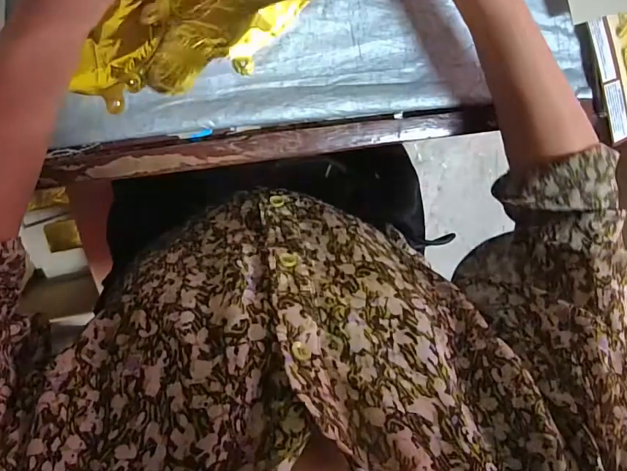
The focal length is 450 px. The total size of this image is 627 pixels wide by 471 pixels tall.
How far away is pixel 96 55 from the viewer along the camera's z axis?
0.968ft

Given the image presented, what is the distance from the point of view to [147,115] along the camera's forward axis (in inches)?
12.41

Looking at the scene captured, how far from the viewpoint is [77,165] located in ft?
1.020

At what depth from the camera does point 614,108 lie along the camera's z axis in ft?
1.220

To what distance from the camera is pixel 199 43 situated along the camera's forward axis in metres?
0.297

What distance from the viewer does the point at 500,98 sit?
1.001ft

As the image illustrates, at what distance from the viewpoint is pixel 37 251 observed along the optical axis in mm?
941

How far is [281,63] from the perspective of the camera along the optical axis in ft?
1.072

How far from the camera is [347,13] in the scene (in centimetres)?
32.4
